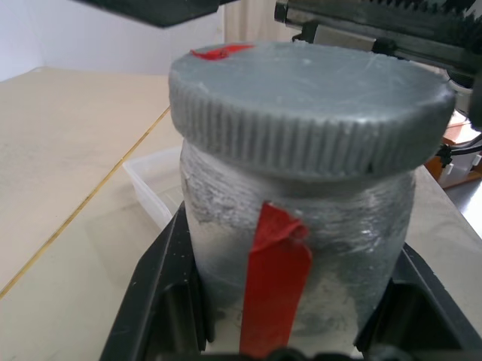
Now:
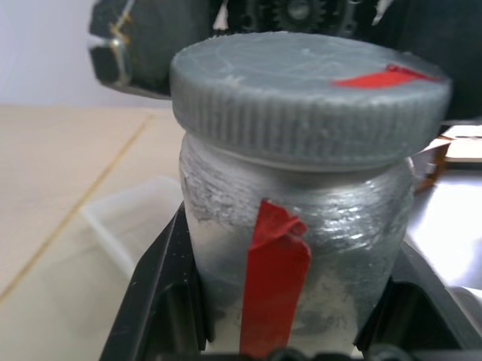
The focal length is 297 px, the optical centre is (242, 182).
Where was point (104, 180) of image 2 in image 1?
[144, 142]
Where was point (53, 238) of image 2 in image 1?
[95, 193]
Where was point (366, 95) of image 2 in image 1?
moved
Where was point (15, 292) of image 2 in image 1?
[60, 240]
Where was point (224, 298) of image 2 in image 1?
on the gripper
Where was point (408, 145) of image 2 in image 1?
on the gripper
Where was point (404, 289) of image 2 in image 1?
on the gripper
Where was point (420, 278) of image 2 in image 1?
on the gripper
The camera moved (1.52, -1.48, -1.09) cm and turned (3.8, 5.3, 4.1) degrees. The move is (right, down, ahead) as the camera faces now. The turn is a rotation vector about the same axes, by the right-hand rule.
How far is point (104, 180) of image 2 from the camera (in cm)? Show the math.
Same point in image 1: (144, 142)
Lens distortion: small
Without the rotation = (144, 142) rotated by (-3.8, -5.3, -4.1) degrees = (111, 169)
Disparity in y = 169 − 180 = -11 px
Pixels from centre = 169 − 182 = -13 px
Depth = (focal length × move down − pixels from centre × move ahead) / disparity = (297 × (-1.48) − (-13) × (-1.09)) / (-11) = (-439.56 − 14.17) / (-11) = -453.73 / (-11) = 41.2 cm
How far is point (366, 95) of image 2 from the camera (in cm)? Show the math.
Same point in image 1: it moved, so can't triangulate
Depth ≈ 4.7 cm
